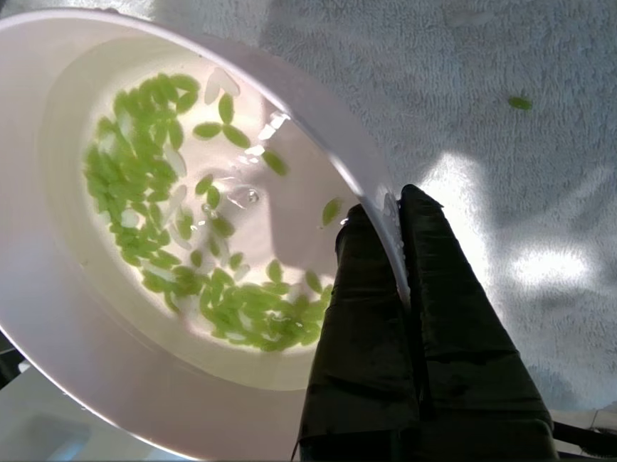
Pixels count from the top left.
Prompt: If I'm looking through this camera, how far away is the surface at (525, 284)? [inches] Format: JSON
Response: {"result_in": 7.2}

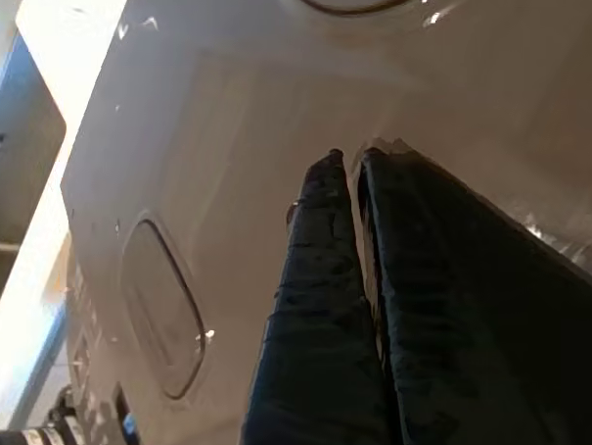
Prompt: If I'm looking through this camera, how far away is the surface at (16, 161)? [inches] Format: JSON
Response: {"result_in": 44.1}

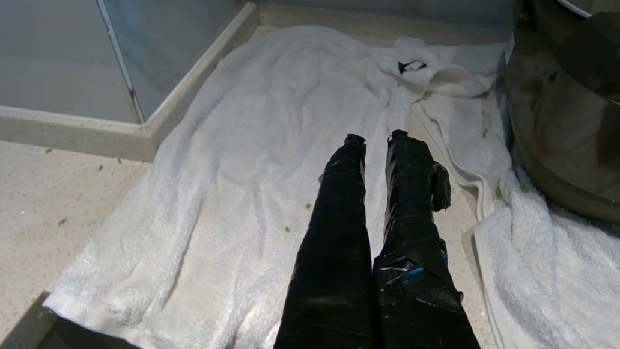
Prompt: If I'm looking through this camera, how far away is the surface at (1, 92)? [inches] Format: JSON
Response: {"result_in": 18.9}

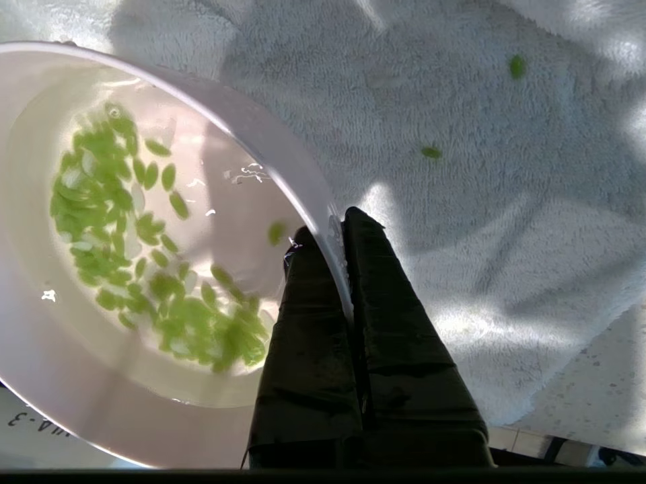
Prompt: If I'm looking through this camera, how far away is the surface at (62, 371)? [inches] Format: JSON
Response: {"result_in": 6.5}

